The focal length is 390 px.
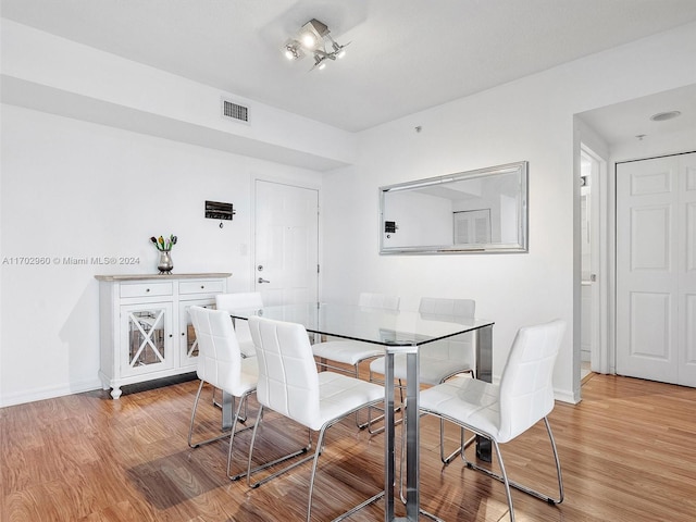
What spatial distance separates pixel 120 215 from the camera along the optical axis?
139 inches

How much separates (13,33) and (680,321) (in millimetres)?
5537

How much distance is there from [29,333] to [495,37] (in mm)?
4155

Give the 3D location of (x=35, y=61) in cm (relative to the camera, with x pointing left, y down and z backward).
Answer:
(209, -133, -262)

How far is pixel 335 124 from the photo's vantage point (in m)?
4.44

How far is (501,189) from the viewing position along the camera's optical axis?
3.47 m

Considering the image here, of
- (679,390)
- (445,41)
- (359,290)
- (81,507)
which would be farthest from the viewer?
(359,290)

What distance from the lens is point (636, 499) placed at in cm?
182

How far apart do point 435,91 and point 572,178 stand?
1428 mm

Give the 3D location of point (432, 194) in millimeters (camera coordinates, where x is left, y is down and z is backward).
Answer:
(-857, -680, -3982)

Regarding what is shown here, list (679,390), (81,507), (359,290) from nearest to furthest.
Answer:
(81,507) → (679,390) → (359,290)

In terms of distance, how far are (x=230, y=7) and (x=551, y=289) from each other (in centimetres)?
306

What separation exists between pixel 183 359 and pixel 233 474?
5.62 feet

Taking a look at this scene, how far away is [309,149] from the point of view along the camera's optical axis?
14.0ft

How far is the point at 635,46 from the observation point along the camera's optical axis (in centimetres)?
277

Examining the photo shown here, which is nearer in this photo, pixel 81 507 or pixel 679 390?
pixel 81 507

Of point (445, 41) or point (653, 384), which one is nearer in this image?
point (445, 41)

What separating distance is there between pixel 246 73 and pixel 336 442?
2890mm

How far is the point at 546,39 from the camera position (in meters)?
2.75

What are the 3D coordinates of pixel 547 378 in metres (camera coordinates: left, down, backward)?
(-0.88, 0.52, -1.72)

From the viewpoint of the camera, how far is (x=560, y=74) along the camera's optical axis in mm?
3119

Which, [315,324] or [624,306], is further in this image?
[624,306]

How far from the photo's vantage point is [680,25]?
2.59m
